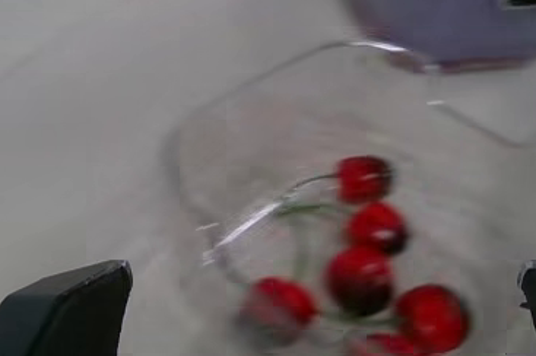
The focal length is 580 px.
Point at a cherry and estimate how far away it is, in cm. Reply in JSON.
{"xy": [358, 276], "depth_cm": 25.6}
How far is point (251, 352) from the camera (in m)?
0.236
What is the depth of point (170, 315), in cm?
24.2
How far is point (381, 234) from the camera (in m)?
0.274
